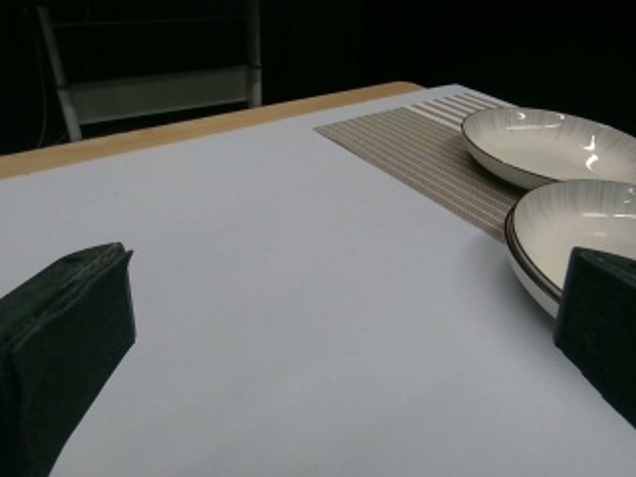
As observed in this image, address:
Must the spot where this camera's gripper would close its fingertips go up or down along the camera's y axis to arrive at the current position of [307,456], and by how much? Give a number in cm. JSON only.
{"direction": "down", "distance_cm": 9.0}

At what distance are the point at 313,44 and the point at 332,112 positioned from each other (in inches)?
47.89

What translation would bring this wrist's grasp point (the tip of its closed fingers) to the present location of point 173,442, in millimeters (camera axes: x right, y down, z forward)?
(-70, 85, 78)

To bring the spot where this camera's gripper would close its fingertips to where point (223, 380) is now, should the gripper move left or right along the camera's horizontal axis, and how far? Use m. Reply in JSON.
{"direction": "left", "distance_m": 0.054}

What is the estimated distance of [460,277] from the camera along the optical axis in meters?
0.30

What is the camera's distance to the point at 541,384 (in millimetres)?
236

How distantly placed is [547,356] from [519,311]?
0.04 meters

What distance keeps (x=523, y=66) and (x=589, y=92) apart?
0.17 m

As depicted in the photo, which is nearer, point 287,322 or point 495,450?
point 495,450

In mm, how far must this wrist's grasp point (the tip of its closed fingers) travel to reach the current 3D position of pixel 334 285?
175

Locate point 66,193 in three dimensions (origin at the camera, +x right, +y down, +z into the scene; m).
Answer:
(-0.213, -0.038, 0.355)

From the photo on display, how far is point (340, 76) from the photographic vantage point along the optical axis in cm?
155.3

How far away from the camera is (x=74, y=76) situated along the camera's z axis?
1.45 metres

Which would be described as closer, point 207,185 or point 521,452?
point 521,452

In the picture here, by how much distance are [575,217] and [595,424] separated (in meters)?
0.17

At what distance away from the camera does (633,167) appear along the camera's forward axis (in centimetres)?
43.4

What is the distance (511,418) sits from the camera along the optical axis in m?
0.22

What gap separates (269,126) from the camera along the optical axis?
0.50m

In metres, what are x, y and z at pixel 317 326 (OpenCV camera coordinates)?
(-0.001, 0.053, 0.257)

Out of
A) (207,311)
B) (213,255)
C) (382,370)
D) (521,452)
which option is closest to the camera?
(521,452)

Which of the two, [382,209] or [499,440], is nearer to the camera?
[499,440]

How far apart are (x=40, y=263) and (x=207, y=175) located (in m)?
0.16

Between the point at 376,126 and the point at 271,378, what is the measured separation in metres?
0.37

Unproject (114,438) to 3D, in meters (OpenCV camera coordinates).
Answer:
(-0.092, 0.091, 0.190)

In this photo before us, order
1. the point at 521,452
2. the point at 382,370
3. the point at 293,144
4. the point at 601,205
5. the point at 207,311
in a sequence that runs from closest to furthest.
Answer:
the point at 521,452 < the point at 382,370 < the point at 207,311 < the point at 601,205 < the point at 293,144

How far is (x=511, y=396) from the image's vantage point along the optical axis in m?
0.23

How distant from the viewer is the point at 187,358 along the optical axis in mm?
230
